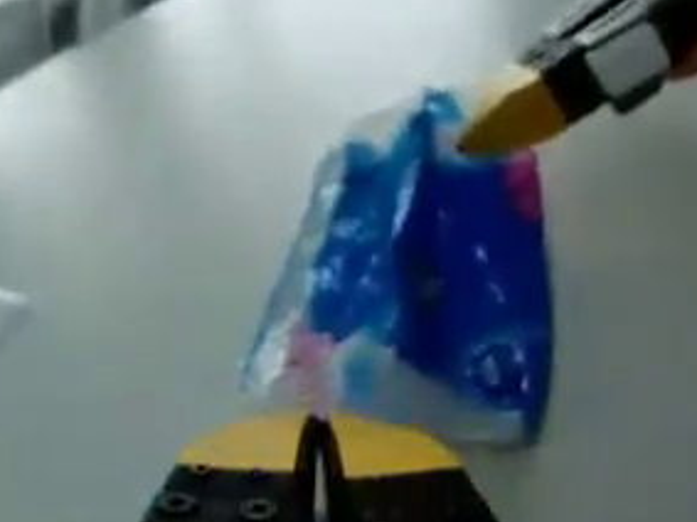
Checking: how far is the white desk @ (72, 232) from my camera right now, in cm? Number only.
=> 30.7
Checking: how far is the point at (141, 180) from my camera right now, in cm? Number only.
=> 34.4
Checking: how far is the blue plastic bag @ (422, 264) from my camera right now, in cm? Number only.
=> 18.4
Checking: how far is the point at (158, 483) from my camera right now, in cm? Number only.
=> 16.3
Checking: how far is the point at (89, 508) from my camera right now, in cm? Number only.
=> 15.5
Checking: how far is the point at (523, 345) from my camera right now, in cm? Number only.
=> 17.0
